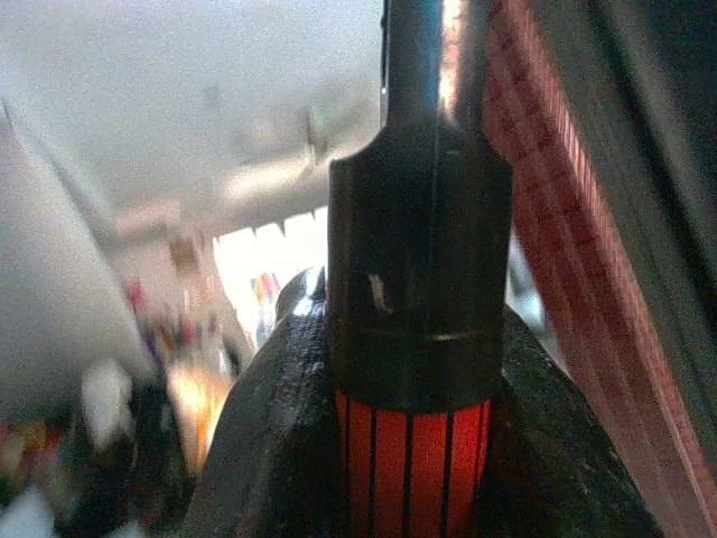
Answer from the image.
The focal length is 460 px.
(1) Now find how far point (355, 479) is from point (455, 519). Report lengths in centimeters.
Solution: 1.4
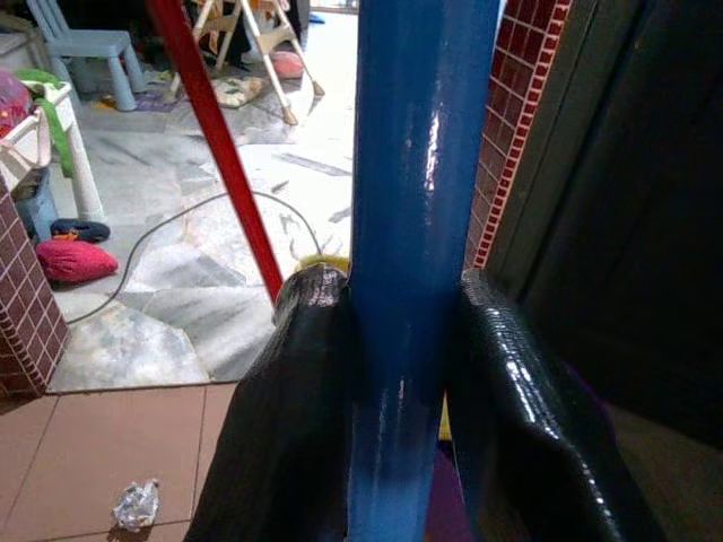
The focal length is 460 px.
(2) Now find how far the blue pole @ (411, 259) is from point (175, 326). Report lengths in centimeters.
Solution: 113.4
